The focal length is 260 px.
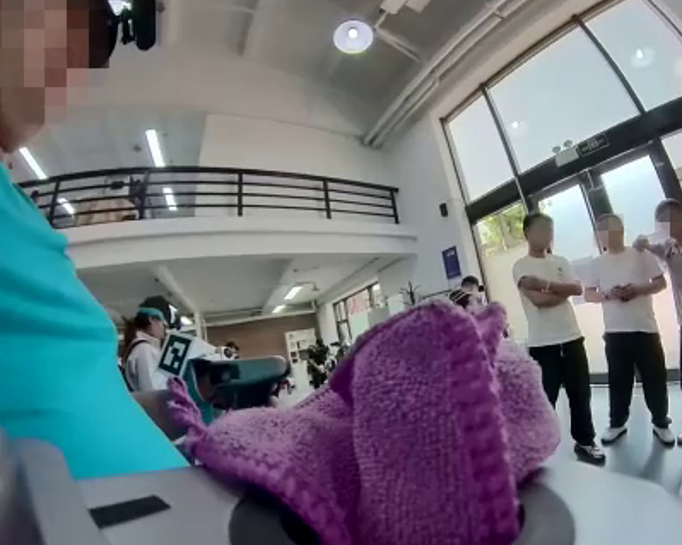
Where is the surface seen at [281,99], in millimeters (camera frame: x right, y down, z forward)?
(-1175, -3047, 4316)

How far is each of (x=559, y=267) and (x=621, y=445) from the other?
55.63 inches

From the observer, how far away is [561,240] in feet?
7.763

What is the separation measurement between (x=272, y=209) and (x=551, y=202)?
3.822 meters

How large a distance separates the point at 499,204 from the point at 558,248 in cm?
106.0

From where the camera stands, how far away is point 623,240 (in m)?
1.096

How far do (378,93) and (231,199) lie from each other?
11.873 feet

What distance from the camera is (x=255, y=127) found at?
420.1cm

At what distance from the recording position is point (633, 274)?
991 mm

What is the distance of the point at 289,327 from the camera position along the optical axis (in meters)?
6.409

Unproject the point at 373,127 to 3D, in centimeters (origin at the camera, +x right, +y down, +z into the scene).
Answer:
(51.4, -280.1, 468.1)

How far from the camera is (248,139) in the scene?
4.083 metres

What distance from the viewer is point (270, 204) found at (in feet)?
12.822

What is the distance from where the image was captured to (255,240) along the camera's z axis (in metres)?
3.391

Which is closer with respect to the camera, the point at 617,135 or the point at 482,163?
the point at 617,135

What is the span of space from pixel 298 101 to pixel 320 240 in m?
2.785

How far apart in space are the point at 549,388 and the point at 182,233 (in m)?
3.893

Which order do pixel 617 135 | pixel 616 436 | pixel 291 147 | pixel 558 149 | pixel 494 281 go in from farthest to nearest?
1. pixel 291 147
2. pixel 494 281
3. pixel 558 149
4. pixel 617 135
5. pixel 616 436

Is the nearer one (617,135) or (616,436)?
(616,436)

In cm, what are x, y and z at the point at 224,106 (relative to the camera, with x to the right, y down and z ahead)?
(-201.6, -271.6, 396.5)

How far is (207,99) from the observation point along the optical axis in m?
3.840

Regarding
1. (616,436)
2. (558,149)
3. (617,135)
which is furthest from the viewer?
(558,149)

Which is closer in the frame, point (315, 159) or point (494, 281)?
point (494, 281)
